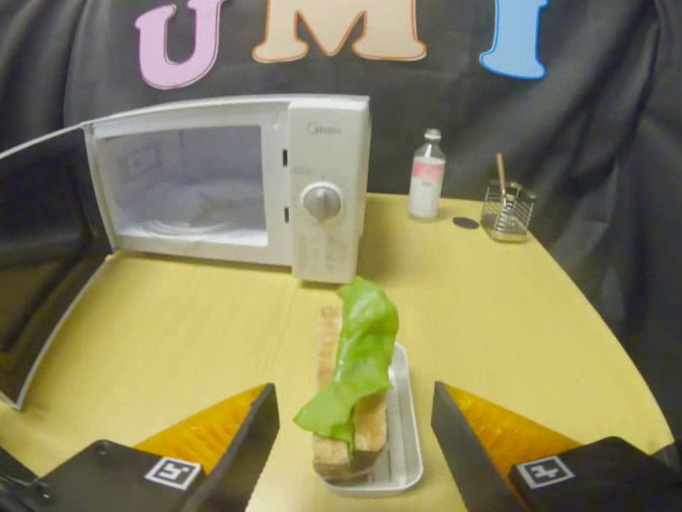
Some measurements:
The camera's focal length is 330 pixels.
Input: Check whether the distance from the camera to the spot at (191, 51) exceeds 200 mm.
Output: yep
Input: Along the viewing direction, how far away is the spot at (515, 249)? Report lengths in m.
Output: 0.514 m
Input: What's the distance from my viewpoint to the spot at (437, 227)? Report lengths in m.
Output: 0.577 m
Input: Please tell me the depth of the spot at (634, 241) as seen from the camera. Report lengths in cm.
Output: 57.4 cm
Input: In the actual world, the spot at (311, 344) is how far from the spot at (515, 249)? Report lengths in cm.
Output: 40.3 cm
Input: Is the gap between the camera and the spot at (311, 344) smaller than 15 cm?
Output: nope
